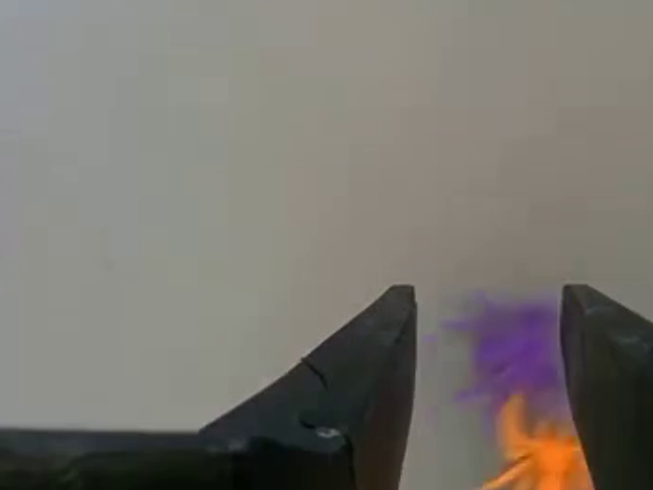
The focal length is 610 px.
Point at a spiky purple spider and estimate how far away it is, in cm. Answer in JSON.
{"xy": [509, 328], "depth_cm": 13.4}
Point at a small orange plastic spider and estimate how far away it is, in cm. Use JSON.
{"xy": [547, 468], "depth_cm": 12.8}
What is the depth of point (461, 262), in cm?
13.6
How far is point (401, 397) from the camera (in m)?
0.090
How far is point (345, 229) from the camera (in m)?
0.142
